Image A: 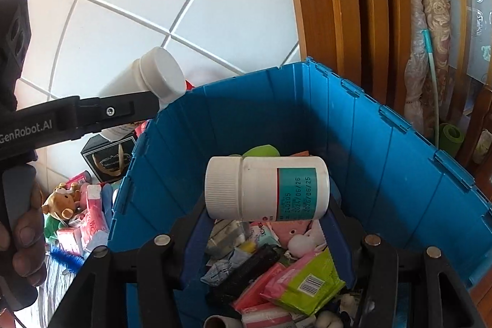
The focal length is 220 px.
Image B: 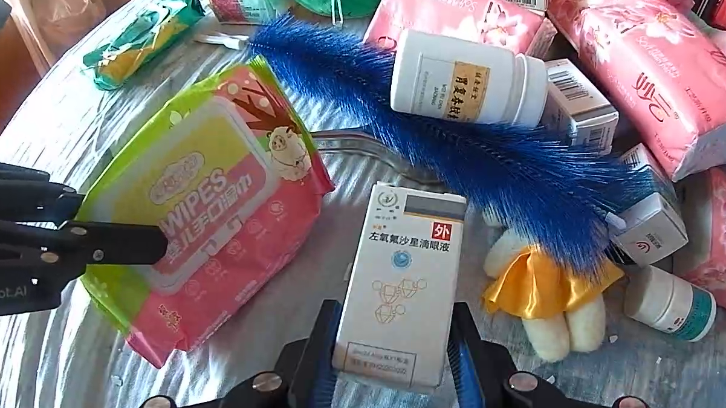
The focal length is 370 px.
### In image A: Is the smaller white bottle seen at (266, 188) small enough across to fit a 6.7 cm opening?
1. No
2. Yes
2.

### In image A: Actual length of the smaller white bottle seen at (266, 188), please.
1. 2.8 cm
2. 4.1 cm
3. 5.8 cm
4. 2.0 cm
3.

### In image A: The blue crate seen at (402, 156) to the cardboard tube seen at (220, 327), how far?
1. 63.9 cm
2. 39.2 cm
2.

